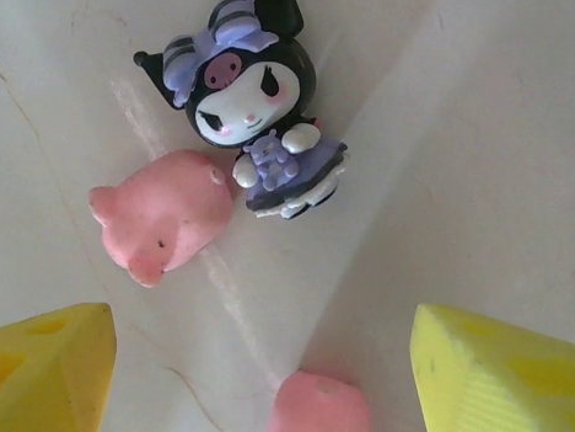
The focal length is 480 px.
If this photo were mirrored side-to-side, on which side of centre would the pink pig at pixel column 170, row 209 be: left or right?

right

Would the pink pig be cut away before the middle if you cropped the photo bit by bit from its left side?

yes

